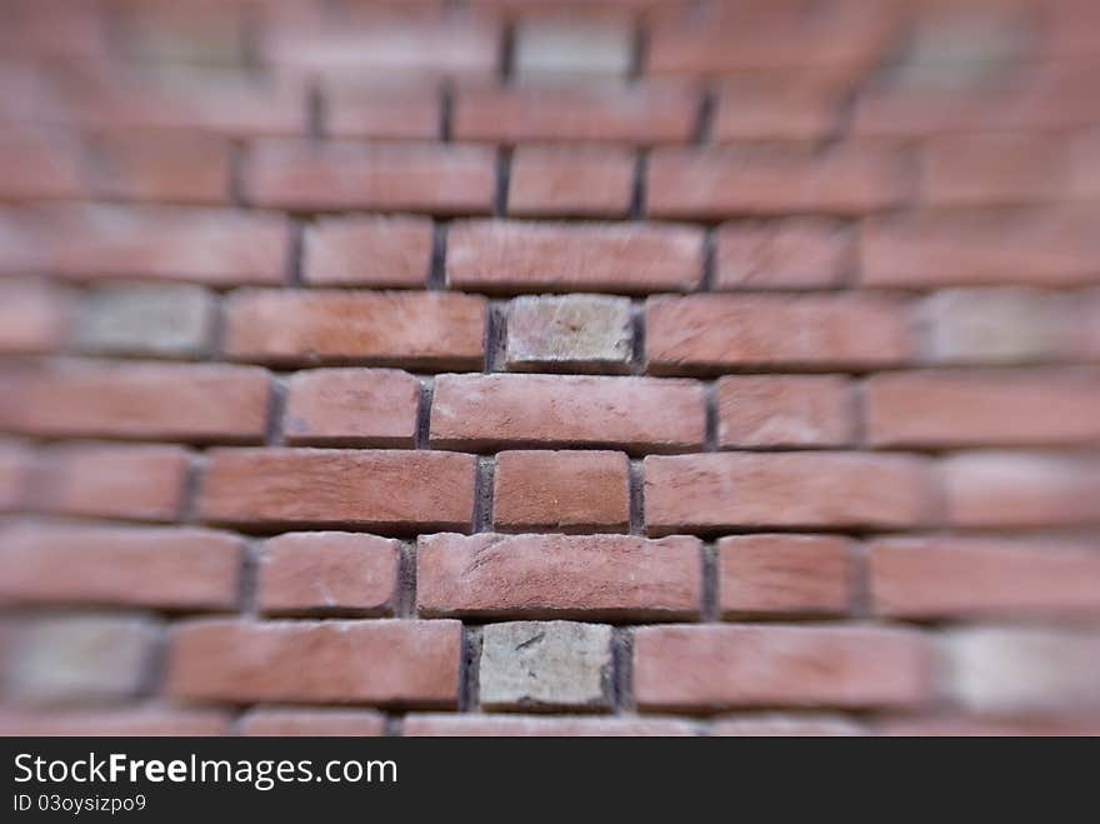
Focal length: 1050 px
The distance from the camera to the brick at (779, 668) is 30.5 inches.
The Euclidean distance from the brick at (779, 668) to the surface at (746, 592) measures 2.3 inches.
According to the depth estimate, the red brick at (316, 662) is 30.6 inches from the camera.
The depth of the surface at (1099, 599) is 30.3 inches.
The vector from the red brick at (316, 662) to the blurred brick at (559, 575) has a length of 7.5 inches.
